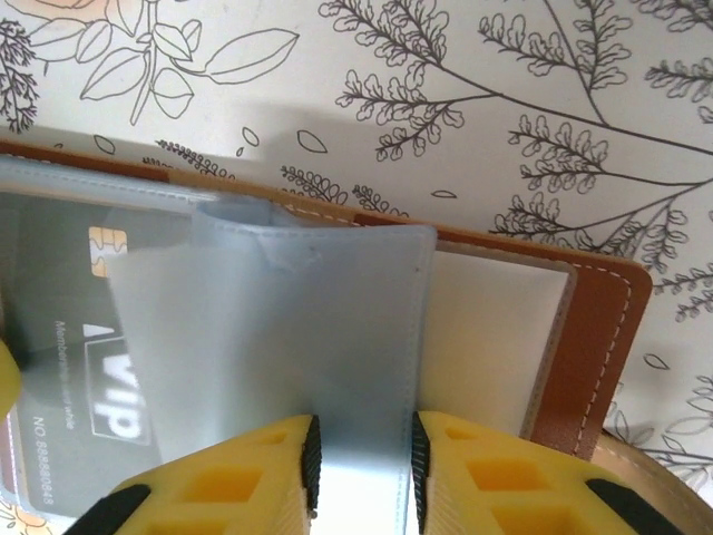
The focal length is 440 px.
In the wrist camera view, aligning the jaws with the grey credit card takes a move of 2.8 inches left and 0.4 inches down.
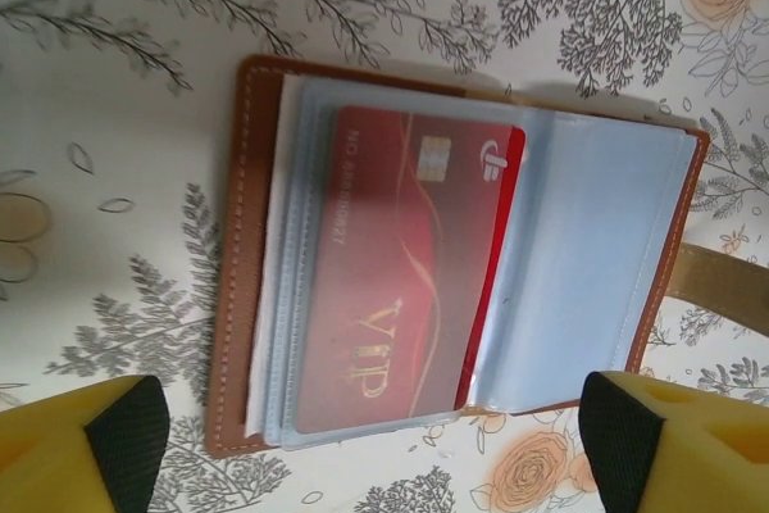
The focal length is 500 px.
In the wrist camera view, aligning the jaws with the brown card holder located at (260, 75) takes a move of 1.0 inches left and 2.0 inches up.
